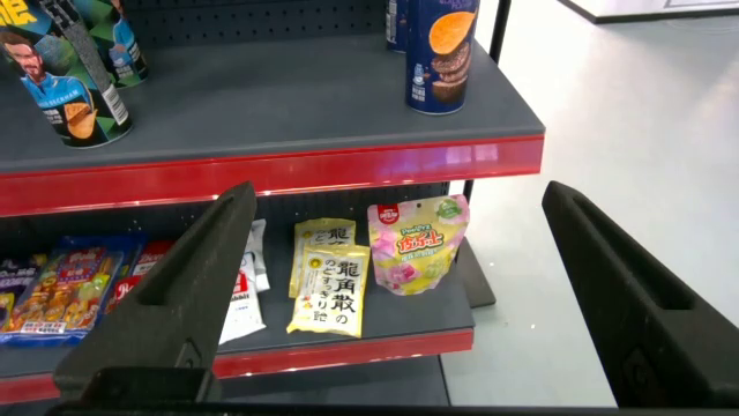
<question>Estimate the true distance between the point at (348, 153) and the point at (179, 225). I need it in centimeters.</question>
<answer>60</answer>
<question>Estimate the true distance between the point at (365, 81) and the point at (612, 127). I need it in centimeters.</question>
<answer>207</answer>
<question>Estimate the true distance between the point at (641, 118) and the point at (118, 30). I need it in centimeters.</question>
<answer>247</answer>
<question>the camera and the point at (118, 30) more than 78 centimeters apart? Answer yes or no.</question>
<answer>no</answer>
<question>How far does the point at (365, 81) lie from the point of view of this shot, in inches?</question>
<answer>18</answer>
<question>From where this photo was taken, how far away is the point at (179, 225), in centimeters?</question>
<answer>82</answer>
